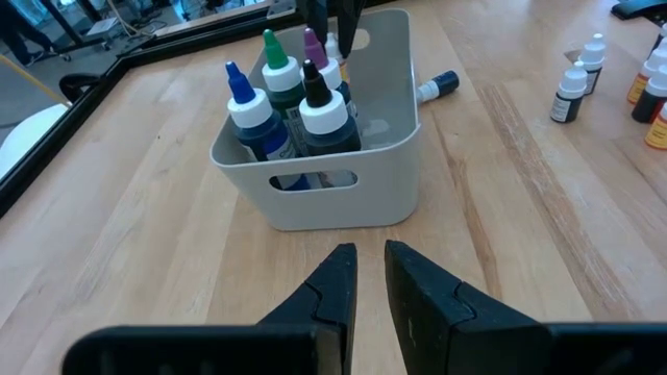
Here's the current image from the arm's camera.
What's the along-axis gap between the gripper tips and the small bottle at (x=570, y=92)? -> 17.0 centimetres along the approach axis.
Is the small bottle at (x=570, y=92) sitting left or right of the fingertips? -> From what I can see, right.
